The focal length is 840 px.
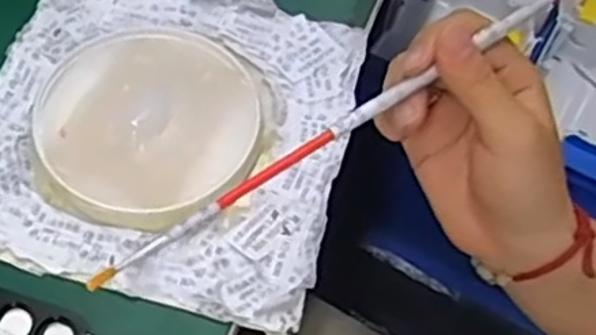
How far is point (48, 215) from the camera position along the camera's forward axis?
42.5cm

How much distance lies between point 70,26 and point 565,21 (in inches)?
20.45

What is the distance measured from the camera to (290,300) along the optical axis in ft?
1.340

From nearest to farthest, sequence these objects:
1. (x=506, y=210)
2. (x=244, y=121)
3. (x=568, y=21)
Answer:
(x=506, y=210) < (x=244, y=121) < (x=568, y=21)

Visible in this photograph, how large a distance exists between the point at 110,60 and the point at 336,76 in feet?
0.422

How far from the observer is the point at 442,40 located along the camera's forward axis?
1.166 ft

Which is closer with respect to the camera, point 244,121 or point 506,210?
point 506,210

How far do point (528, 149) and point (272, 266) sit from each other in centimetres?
13.7

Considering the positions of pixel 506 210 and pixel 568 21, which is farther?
pixel 568 21

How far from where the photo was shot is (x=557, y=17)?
82.7 cm

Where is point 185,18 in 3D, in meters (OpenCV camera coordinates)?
(-0.068, -0.089, 0.499)

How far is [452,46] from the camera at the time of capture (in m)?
0.356

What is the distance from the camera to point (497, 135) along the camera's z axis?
0.357m

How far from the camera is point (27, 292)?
0.395 meters

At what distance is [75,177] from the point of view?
417 mm

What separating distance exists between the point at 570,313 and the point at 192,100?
0.222 m

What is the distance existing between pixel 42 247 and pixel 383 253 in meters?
0.560

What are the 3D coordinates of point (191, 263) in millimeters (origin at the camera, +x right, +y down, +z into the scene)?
(-54, 48, 419)

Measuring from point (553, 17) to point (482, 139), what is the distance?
0.505 meters

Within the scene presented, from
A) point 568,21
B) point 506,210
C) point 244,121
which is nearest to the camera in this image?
point 506,210

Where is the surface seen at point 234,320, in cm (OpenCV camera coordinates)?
(-3.1, 7.4, 40.4)

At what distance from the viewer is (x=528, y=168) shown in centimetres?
36.3
